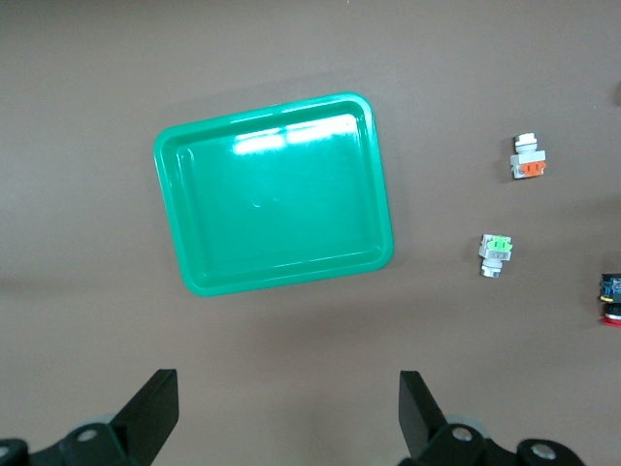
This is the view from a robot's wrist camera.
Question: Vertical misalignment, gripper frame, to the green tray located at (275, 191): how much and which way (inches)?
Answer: You need 3.8 inches up.

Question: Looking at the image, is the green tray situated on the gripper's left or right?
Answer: For the green tray, it's left.

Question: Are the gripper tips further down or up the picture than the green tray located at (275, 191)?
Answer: The gripper tips are further down in the picture.

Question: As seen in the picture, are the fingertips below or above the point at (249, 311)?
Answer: In the picture, the fingertips are below the point at (249, 311).

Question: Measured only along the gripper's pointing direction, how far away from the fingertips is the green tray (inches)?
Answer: Roughly 17.1 inches.

